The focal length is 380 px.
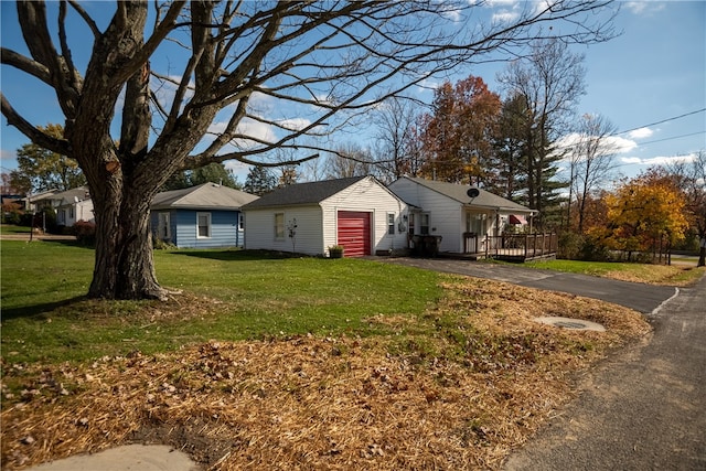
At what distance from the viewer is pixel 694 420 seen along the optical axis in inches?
140

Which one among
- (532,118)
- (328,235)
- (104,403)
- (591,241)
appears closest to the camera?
(104,403)

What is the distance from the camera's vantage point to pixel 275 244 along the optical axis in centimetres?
2014

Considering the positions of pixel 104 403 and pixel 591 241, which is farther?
pixel 591 241

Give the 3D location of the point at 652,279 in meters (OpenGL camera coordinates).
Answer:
(12.43, -1.83, -15.95)

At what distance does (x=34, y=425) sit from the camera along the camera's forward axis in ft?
8.93

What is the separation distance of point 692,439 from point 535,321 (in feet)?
14.1

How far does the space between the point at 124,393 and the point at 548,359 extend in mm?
5084

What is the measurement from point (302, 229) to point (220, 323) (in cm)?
1302

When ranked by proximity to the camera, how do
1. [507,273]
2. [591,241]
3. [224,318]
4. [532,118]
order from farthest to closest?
1. [532,118]
2. [591,241]
3. [507,273]
4. [224,318]

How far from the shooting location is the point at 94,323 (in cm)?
506

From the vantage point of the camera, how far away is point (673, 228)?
21.9 meters

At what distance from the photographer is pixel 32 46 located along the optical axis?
14.3 ft

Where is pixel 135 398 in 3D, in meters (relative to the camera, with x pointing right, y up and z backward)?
(-1.83, -1.37, -3.23)

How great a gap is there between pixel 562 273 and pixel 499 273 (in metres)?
3.19

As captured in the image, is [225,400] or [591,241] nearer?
[225,400]

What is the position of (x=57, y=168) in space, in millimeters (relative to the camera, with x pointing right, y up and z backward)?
(-37605, 8575, -48969)

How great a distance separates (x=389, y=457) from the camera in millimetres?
2877

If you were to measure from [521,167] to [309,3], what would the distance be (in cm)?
3625

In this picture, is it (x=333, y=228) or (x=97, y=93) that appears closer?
(x=97, y=93)

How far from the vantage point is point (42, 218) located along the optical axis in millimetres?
34344

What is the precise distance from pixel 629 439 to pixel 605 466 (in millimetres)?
579

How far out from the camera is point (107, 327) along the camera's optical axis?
4.99 meters
